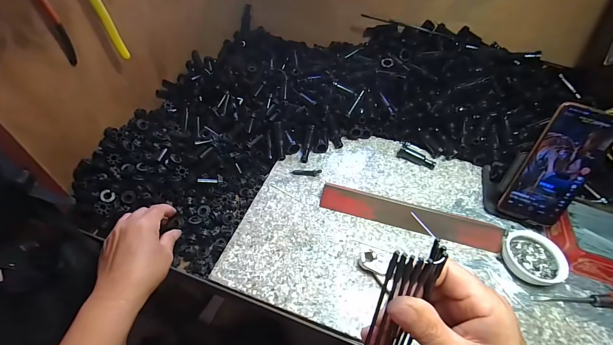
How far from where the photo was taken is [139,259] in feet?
1.01

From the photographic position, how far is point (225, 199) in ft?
1.47

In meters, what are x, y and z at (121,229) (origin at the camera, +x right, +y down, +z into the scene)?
(-0.209, 0.065, 0.325)

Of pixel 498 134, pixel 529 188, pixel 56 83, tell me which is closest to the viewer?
pixel 56 83

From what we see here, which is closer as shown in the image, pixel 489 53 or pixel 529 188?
pixel 529 188

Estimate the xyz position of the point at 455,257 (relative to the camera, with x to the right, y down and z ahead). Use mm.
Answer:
(211, 120, 408)

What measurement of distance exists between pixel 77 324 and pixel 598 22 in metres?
0.90

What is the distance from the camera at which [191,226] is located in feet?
1.36

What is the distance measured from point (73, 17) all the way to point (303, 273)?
0.44 metres

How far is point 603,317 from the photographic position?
366mm

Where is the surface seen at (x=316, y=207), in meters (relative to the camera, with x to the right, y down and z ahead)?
(0.016, 0.054, 0.449)

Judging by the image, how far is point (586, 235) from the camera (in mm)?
402

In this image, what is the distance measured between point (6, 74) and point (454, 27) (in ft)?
2.42

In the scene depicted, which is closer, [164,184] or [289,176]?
[164,184]

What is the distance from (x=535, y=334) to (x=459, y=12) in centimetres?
58.4

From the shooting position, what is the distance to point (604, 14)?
521mm

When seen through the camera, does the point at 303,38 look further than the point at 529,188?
Yes

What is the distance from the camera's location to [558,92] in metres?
0.55

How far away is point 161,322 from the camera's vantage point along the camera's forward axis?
0.93 meters

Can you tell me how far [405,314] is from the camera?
171 millimetres

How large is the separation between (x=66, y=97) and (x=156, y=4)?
220 millimetres

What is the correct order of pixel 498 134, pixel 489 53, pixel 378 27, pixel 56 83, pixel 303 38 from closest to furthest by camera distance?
1. pixel 56 83
2. pixel 498 134
3. pixel 489 53
4. pixel 378 27
5. pixel 303 38

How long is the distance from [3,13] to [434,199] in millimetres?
592
